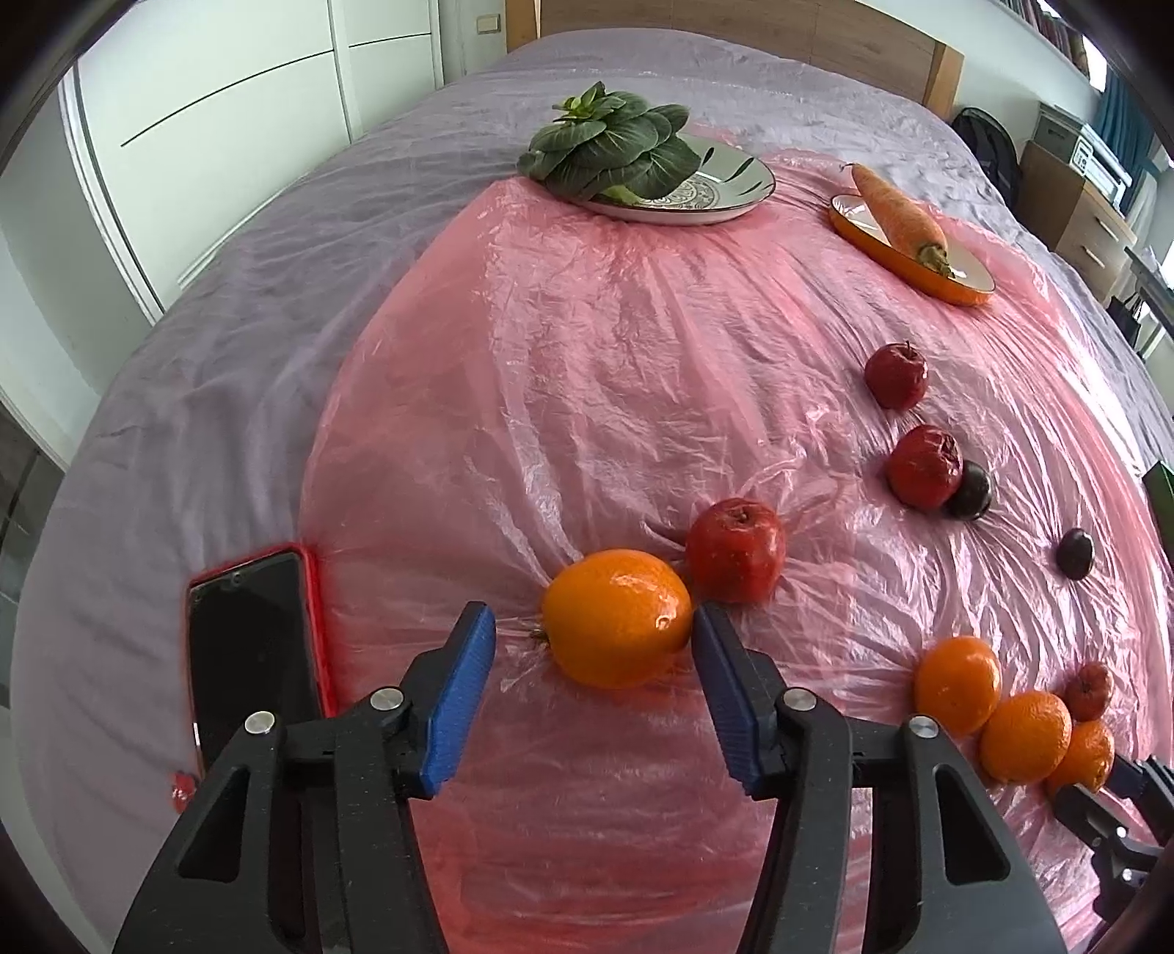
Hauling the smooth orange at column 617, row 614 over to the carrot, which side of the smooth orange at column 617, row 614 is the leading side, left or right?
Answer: right
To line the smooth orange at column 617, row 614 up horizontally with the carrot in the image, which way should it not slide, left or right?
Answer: left
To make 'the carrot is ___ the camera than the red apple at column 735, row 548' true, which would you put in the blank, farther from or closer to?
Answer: farther from
